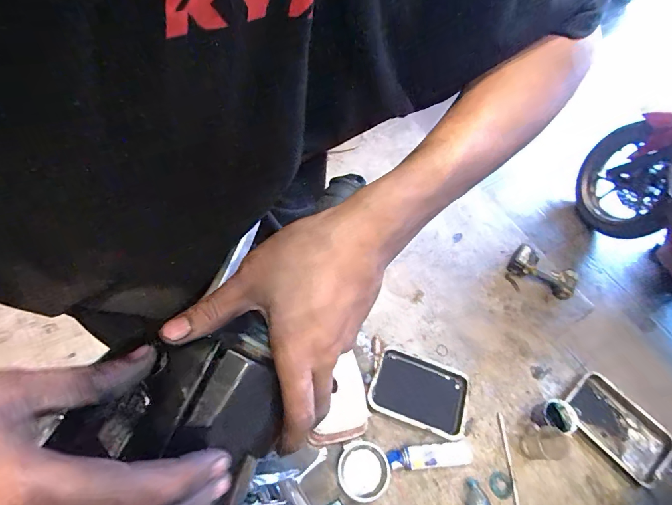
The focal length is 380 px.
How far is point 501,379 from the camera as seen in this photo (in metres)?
1.304

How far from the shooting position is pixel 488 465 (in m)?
1.181

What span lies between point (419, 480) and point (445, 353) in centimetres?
40.5

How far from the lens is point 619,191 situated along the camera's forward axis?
59.67 inches

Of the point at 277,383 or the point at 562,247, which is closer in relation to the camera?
the point at 277,383

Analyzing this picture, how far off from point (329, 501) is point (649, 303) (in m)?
1.366

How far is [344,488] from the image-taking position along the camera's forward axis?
109.3cm

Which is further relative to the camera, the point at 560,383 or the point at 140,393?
the point at 560,383

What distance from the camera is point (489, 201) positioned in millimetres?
1771

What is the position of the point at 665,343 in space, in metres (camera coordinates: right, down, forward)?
(1.168, 0.324, 1.344)

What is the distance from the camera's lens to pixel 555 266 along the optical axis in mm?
1504

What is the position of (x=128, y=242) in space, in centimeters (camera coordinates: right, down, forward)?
(-18.1, -0.8, 33.1)

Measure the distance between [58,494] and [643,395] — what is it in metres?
1.574

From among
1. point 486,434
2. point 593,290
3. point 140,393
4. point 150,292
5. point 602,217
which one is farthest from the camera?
point 602,217

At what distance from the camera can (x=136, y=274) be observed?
33.4 centimetres

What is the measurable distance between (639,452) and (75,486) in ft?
5.139

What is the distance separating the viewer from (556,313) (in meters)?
1.410

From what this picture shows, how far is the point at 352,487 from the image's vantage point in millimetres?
1096

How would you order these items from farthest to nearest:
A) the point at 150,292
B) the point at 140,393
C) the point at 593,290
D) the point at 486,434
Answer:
the point at 593,290, the point at 486,434, the point at 150,292, the point at 140,393

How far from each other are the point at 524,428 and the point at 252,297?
1.279 meters

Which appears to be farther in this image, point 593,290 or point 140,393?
point 593,290

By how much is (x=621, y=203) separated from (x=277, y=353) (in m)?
1.775

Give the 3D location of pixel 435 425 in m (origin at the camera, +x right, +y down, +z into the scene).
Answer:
(0.314, 0.546, 1.198)
